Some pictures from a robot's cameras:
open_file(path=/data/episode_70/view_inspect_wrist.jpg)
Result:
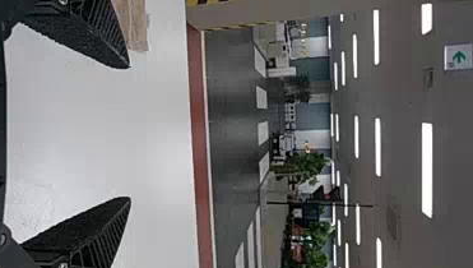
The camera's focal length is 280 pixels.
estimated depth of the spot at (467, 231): 2.84 meters.
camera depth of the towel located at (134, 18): 0.44 meters.
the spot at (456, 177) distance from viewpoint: 3.00 meters.
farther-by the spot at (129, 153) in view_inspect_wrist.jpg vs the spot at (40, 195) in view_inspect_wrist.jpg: 0.15 meters.
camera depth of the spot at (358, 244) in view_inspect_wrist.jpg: 8.03 meters.
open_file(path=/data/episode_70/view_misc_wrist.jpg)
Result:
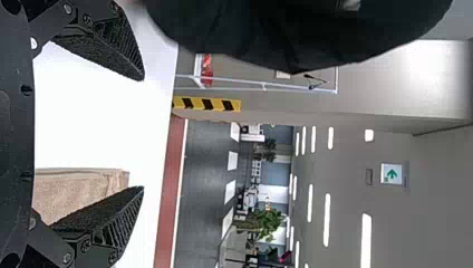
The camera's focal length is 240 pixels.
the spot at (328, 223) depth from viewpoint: 5.94 meters.
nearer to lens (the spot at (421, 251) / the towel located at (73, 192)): The towel located at (73, 192).
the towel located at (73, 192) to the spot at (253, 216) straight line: 9.27 meters.
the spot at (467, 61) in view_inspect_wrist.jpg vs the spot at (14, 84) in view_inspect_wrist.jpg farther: The spot at (467, 61) in view_inspect_wrist.jpg.
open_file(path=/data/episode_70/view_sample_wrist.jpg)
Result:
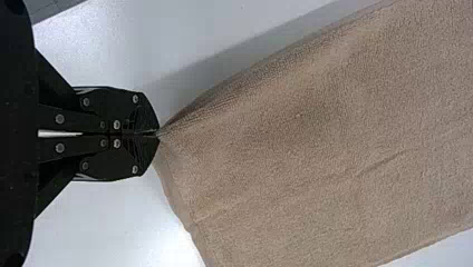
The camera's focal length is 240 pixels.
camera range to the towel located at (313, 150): 0.29 meters.
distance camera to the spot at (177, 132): 0.26 meters.
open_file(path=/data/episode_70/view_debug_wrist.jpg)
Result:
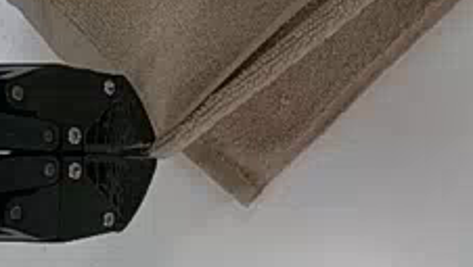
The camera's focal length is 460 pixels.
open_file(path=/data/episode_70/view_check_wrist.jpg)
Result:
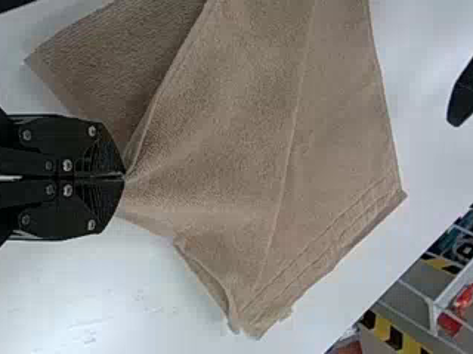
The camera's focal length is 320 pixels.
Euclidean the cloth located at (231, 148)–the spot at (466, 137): 0.52 meters.
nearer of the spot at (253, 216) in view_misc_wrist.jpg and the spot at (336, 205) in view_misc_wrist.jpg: The spot at (336, 205) in view_misc_wrist.jpg.
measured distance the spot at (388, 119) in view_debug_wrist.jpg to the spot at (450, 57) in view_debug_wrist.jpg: 0.05 meters.
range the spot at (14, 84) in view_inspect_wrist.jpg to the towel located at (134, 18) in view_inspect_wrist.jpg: 0.22 meters.
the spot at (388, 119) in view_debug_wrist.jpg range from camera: 0.27 meters.
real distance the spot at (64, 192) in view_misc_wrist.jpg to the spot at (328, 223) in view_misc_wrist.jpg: 6.52 meters.
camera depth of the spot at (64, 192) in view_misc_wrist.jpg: 0.33 meters.
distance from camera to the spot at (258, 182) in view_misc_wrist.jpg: 11.29 meters.
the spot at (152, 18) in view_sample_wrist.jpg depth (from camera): 0.24 meters.
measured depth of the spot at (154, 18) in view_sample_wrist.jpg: 0.24 meters.
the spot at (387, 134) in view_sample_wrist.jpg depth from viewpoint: 0.29 meters.
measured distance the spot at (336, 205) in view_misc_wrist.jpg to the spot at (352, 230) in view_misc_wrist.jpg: 1.11 meters.
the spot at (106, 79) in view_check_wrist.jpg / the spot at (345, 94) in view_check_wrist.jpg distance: 0.28 meters.
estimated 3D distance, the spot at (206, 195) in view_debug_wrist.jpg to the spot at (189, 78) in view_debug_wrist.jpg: 0.07 meters.
